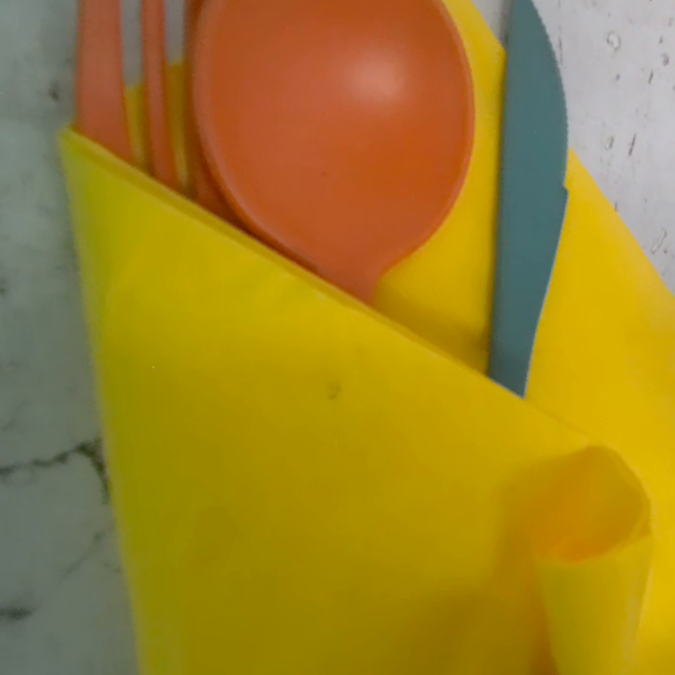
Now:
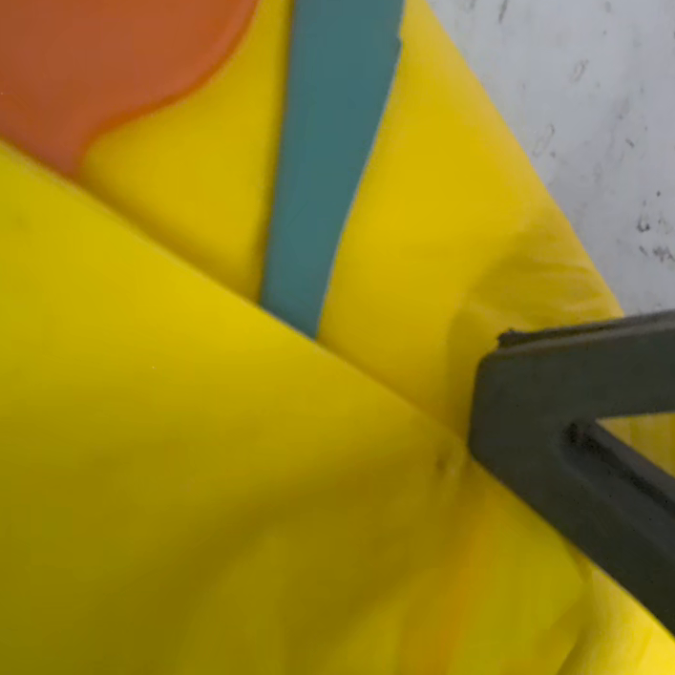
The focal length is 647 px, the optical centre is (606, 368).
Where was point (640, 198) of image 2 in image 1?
out of view
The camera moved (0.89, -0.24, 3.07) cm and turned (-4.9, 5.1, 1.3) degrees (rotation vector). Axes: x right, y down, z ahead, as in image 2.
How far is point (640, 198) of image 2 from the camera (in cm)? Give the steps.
In image 1: out of view, so can't triangulate
Depth by eye ≈ 12.3 cm
